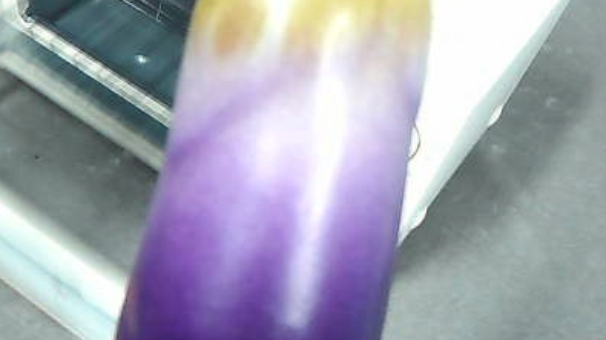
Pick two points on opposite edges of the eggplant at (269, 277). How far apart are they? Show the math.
Actual size ≈ 3.3 cm
Endpoints: (137, 260), (388, 293)
Size in pixels = √((388 − 137)² + (293 − 260)²) = 253 px
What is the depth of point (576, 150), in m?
0.589
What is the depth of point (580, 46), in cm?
65.4
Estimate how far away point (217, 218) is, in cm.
8.3
